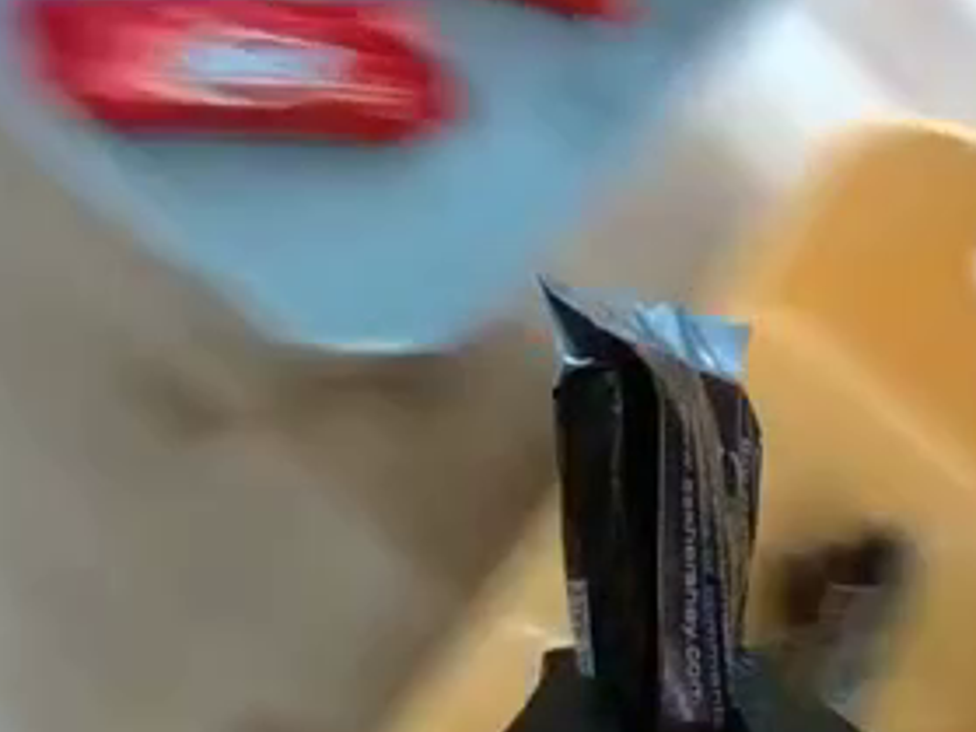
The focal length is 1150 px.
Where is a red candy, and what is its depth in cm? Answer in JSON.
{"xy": [173, 64], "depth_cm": 23.3}
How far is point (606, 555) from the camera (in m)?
0.10
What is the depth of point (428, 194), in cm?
26.4
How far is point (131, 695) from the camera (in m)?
0.24
